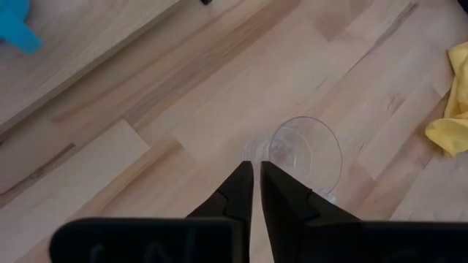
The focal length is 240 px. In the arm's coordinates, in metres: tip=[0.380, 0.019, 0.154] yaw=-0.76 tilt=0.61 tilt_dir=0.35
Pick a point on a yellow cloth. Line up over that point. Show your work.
Yellow cloth: at (447, 130)
Spot straight below the gripper: (201, 178)
Offset right in the image ≈ 0.345 m
Offset up in the image ≈ 0.068 m
Image right, in the arm's axes = (cos(yaw), sin(yaw)) = (cos(-0.76), sin(-0.76)) = (0.725, -0.689)
Image up, in the arm's axes = (-sin(yaw), cos(yaw)) = (0.689, 0.725)
Move = offset right · image right + offset up · image up = 0.345 · (0.725, -0.689) + 0.068 · (0.689, 0.725) = (0.297, -0.188) m
Goal = tip + move = (0.380, 0.019) + (0.297, -0.188) = (0.677, -0.169) m
Distance to move = √(0.297² + (-0.188)²) = 0.352 m
Already lined up (within 0.02 m)? 0.352 ≥ 0.02, so no
